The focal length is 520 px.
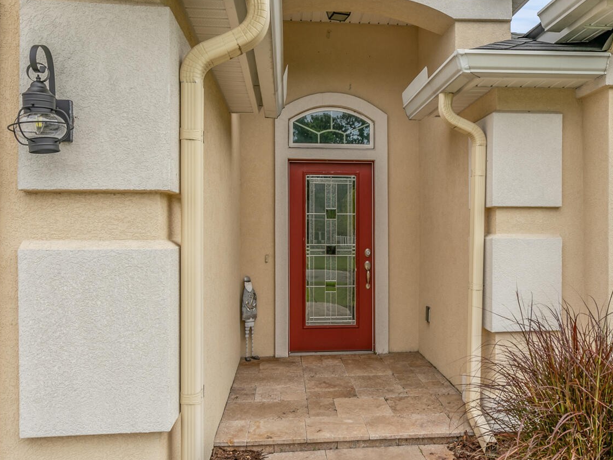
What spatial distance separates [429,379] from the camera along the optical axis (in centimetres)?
521

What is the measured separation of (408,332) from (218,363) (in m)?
2.97

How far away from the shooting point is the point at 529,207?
4.04 metres

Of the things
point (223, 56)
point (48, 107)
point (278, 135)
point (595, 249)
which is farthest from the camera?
point (278, 135)

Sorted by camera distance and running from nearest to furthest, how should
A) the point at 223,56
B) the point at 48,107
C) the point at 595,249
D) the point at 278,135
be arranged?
1. the point at 48,107
2. the point at 223,56
3. the point at 595,249
4. the point at 278,135

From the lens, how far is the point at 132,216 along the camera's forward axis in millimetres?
2217

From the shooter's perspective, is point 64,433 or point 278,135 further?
point 278,135

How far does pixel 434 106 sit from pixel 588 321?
2.25 metres

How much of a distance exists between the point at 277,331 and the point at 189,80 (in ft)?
14.4

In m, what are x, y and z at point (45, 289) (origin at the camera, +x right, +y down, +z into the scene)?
(-1.03, 0.24, 2.15)

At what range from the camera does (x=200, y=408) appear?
2.46 m

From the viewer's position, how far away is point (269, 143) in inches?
249

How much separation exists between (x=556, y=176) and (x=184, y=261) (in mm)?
3068

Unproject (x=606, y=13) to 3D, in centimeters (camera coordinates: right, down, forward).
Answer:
(207, -149, 344)

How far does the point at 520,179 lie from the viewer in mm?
4007

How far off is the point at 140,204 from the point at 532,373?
226 cm

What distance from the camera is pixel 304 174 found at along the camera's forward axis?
638 centimetres

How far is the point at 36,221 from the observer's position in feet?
7.20

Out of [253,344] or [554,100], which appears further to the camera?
[253,344]

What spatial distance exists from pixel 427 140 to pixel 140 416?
186 inches

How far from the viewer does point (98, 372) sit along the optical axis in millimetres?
2181

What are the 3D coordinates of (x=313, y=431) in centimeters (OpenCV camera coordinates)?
(6, 153, 396)

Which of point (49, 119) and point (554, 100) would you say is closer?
point (49, 119)
